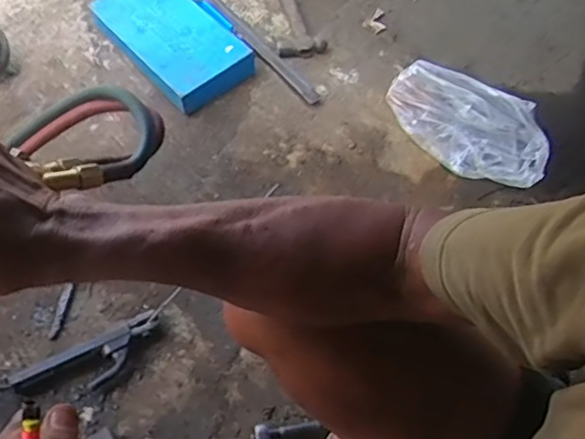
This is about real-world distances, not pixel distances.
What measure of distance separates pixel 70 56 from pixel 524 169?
0.765 meters

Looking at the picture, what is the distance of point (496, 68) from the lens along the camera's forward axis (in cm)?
101.6

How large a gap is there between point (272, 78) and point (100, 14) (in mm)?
324

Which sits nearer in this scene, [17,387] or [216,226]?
[216,226]

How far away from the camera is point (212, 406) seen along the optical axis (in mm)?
761

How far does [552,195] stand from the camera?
34.84 inches

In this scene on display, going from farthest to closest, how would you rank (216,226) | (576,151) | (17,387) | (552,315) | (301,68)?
(301,68)
(576,151)
(17,387)
(216,226)
(552,315)

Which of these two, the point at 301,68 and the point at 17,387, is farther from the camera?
the point at 301,68

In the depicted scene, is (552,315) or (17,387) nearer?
(552,315)

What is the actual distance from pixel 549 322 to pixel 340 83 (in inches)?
30.08

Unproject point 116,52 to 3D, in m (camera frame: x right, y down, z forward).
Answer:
(-0.303, -0.288, 1.062)

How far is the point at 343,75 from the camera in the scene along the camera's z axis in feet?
3.306

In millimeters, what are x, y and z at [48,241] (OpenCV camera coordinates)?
(-138, 12, 349)

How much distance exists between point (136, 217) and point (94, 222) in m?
0.025

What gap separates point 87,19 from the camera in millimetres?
1112

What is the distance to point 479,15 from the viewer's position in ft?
3.494

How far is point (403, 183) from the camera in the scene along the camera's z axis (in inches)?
36.21

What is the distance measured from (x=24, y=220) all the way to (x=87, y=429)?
0.479 metres

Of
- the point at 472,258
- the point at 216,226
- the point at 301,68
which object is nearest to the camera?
the point at 472,258

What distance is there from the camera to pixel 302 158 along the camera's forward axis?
93.8cm

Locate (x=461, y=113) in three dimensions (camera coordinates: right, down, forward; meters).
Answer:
(0.256, -0.161, 0.934)

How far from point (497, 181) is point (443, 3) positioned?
36.7 cm

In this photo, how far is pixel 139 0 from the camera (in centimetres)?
106.6
